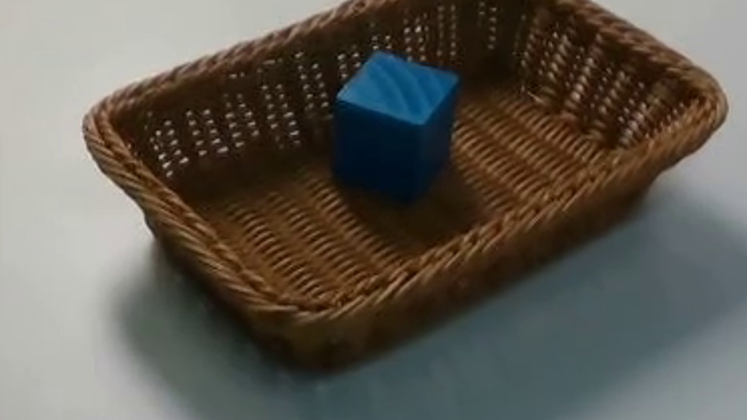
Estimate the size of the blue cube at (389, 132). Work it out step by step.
True span: about 7.1 cm
Edge pixels: (371, 192), (412, 61)
Span in pixels = sqrt((412 - 371)^2 + (192 - 61)^2) = 137 px
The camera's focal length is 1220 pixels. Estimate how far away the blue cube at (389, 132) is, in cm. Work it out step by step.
Distance = focal length * true span / span in pixels = 1220 * 7.1 / 137 = 63.2 cm
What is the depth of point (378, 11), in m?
0.687
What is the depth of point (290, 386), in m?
0.571
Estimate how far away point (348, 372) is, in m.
0.579
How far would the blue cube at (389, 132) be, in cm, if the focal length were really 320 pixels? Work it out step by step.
Distance = focal length * true span / span in pixels = 320 * 7.1 / 137 = 16.6 cm
